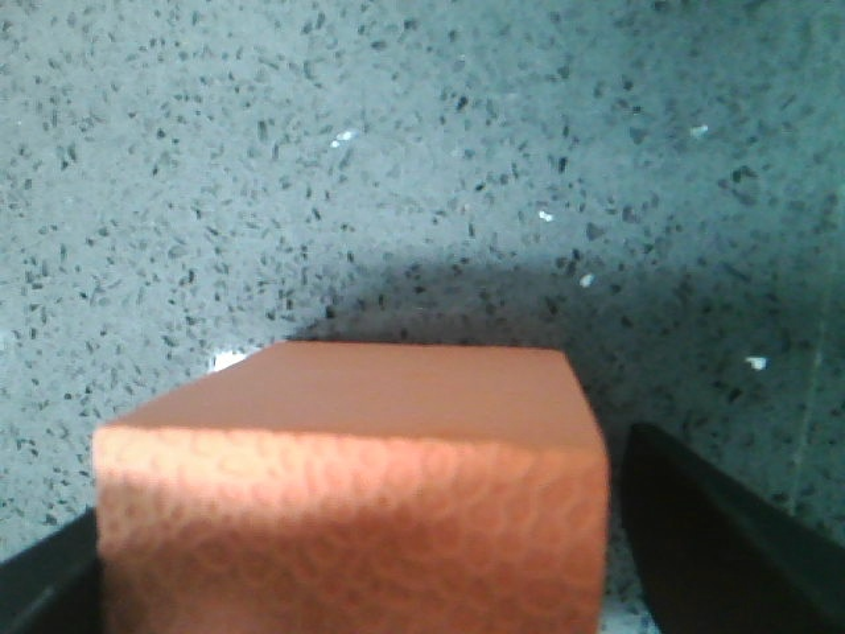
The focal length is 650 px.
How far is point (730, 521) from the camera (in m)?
0.082
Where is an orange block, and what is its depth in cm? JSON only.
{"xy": [321, 488], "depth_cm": 7.3}
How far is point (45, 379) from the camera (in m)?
0.150
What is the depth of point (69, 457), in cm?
15.1
